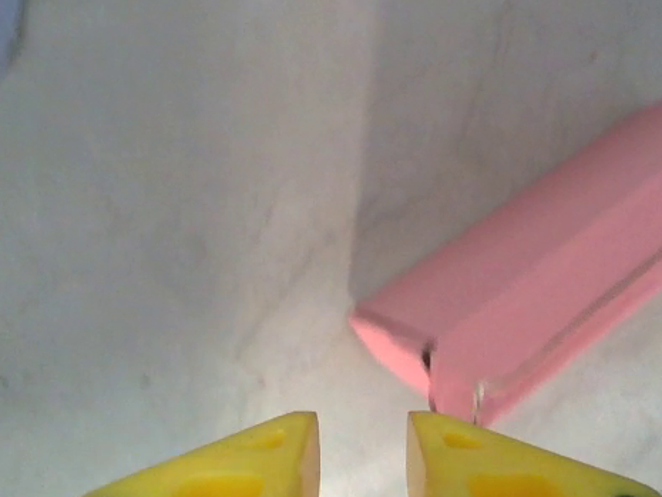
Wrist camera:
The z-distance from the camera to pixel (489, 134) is 11 in.
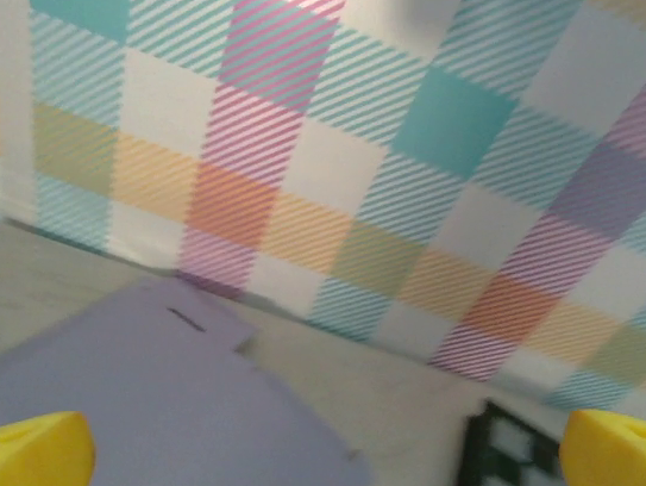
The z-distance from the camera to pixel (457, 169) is 18 in.
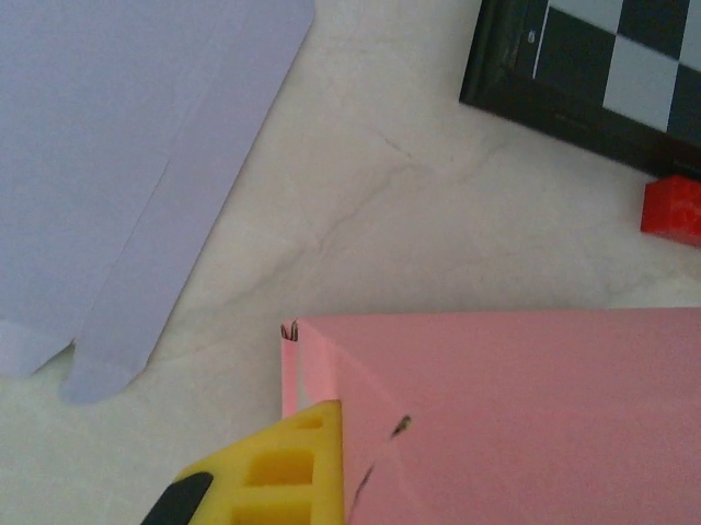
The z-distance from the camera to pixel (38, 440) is 7 in.
